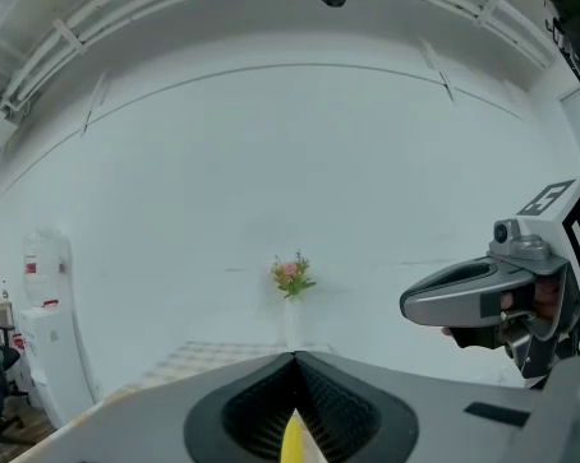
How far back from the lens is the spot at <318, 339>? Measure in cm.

69.7 centimeters

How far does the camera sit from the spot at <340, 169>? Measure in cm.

82.1 centimeters

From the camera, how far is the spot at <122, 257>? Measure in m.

0.810 meters

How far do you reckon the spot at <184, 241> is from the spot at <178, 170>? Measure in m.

0.359 meters

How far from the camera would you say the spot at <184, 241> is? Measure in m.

0.801 meters

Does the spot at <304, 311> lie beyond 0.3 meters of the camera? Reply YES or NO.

YES

